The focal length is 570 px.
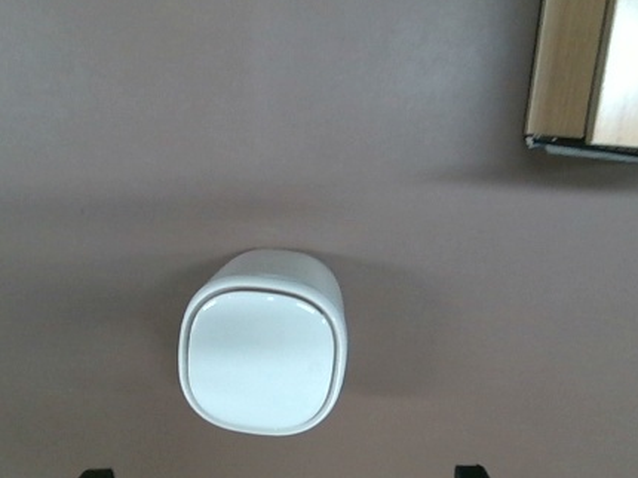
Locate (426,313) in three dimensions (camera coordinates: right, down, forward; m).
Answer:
(0.109, 0.077, 0.578)

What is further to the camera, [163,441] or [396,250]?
[163,441]

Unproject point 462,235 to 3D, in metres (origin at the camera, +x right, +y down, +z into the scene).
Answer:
(0.141, -0.003, 0.561)

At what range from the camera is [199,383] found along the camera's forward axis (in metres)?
0.456

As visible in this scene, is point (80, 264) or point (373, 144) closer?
point (373, 144)

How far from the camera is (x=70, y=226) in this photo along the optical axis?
1.904 ft

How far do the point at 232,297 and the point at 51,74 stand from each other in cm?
29.7

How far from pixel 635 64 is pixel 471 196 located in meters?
0.194

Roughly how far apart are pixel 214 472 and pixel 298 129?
1.265 ft

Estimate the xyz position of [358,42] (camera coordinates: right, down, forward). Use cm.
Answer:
(3.6, -18.0, 53.1)

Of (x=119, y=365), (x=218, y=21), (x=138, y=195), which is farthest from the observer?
(x=119, y=365)

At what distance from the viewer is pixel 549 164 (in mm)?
543

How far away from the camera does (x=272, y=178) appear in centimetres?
56.0

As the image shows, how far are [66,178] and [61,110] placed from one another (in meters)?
0.066

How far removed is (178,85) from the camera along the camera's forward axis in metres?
0.547

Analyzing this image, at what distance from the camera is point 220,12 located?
0.532 metres

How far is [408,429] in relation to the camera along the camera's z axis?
0.604 meters

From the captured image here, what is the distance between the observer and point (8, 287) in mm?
597

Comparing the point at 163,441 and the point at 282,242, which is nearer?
the point at 282,242

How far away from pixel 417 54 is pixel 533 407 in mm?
378

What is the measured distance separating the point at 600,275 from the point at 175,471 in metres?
0.499

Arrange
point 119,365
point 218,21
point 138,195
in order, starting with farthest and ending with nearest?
1. point 119,365
2. point 138,195
3. point 218,21

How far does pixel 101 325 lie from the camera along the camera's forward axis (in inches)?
23.60
